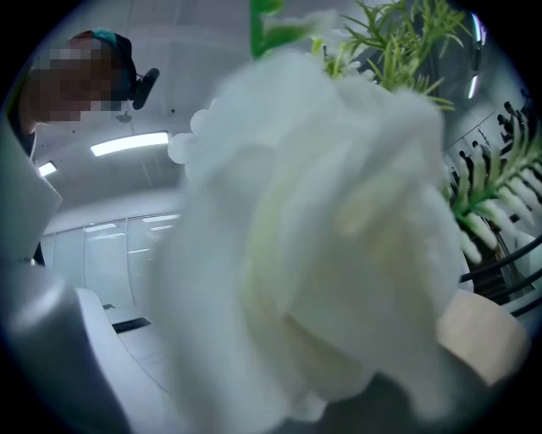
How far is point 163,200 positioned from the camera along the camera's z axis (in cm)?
204.7

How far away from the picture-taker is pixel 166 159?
2.092 meters

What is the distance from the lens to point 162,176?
7.036 feet

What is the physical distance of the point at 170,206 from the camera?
6.815 ft

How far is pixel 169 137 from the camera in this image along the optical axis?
4.471 ft

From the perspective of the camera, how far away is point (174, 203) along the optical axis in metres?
2.136

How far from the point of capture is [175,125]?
1710 mm

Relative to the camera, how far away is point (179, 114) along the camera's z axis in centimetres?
160.0
